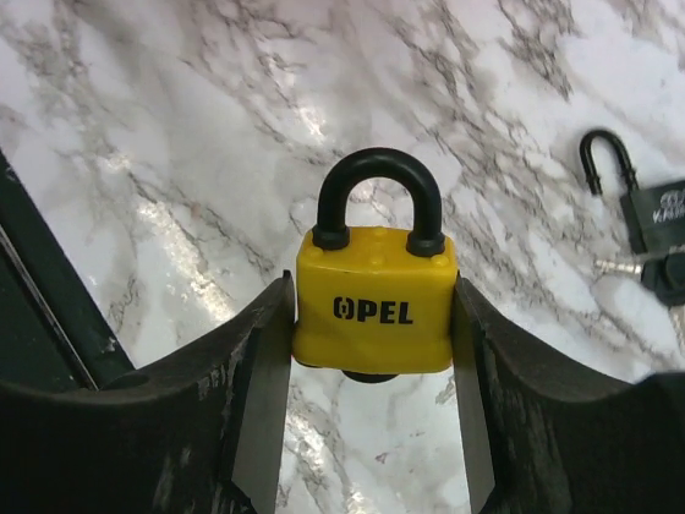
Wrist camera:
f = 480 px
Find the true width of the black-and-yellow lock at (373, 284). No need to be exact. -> Approx. 4 cm.
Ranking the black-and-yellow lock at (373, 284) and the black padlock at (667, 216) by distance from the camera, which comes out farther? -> The black padlock.
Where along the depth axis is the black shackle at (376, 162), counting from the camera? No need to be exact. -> Approx. 12 cm.
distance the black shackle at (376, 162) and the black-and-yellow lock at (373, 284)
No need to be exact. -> Approx. 3 cm.
